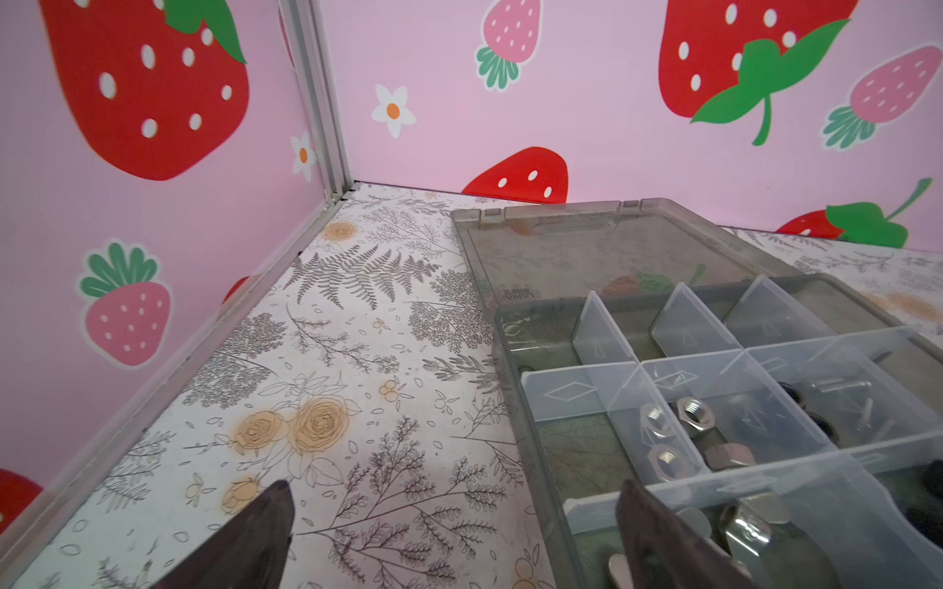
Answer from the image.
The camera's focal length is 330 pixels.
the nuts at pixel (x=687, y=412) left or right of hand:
right
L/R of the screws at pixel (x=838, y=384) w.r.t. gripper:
right
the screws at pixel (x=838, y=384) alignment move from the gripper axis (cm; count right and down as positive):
26.1, 6.0
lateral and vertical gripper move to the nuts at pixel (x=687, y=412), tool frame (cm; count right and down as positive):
15.8, 7.9
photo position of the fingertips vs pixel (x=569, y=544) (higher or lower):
higher
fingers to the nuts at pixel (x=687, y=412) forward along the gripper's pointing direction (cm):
11.2
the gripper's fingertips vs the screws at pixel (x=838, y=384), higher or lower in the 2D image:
lower
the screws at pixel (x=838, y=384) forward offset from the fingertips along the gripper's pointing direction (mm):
118
